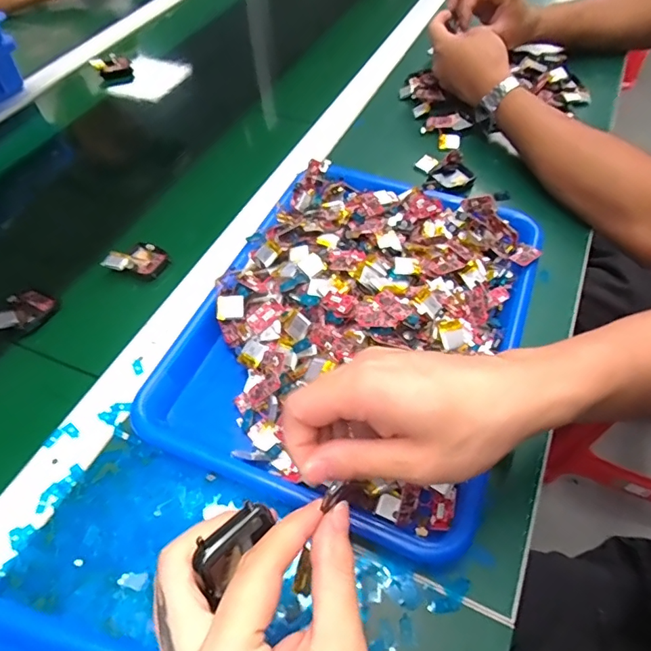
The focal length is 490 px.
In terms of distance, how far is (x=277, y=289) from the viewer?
0.405m

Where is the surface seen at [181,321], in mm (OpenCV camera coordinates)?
(-125, -3, 426)

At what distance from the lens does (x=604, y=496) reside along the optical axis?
99.0 cm

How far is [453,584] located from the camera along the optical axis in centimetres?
30.5

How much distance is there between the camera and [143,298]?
0.473 meters

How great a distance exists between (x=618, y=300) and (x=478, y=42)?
37.5cm

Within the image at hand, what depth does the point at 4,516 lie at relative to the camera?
33.2 cm

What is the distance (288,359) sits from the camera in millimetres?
375

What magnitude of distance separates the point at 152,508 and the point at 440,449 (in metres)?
0.212

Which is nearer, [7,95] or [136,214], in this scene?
[7,95]

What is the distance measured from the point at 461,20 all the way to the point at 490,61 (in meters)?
0.132

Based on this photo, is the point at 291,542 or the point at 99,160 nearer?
the point at 291,542

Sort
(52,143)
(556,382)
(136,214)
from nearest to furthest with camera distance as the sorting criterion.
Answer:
(556,382)
(52,143)
(136,214)

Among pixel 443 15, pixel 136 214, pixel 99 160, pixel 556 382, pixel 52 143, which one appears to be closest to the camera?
pixel 556 382

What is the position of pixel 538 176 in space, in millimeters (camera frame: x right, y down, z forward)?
(225, -158, 516)

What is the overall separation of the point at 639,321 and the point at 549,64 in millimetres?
503

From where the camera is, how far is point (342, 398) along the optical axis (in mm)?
231

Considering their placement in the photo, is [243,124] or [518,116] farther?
[243,124]

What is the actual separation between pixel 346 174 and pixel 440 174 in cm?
11.0

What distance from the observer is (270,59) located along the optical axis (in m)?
1.195

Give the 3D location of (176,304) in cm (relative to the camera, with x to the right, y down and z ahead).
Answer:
(-13.2, -1.9, 43.2)

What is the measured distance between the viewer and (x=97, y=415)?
376mm

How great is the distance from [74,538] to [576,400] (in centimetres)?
31.9
